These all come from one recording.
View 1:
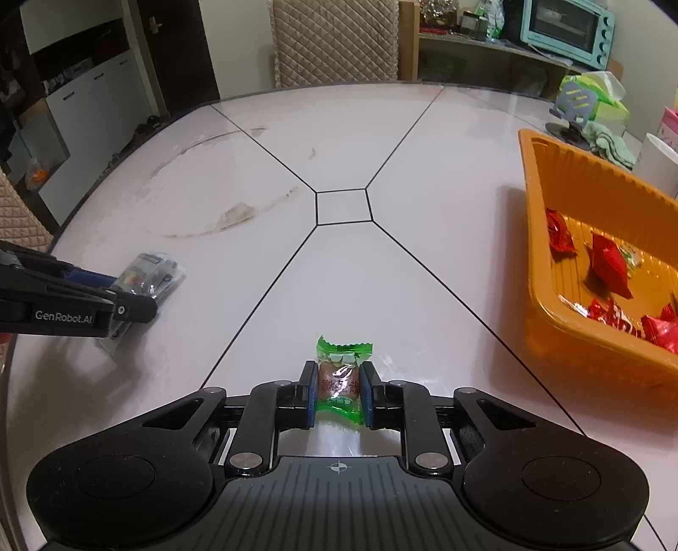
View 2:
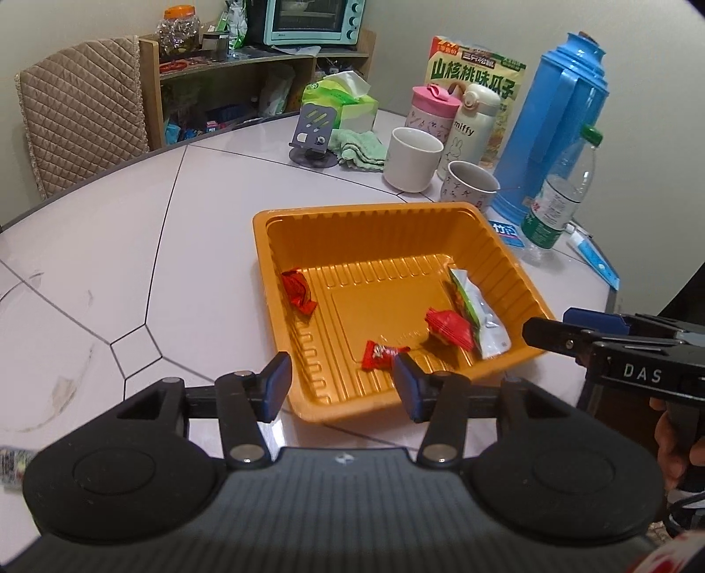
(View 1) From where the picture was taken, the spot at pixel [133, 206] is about 29.8 cm away.
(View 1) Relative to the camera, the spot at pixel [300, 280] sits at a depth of 22.0 cm.
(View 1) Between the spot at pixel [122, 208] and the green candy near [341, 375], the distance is 33.2 cm.
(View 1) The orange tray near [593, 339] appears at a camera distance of 10.7 cm.
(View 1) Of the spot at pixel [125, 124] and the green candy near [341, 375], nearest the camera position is the green candy near [341, 375].
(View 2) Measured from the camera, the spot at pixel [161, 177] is 44.7 cm away.
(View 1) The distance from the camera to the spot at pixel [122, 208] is 30.0 cm.
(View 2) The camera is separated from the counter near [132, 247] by 34.8 cm.
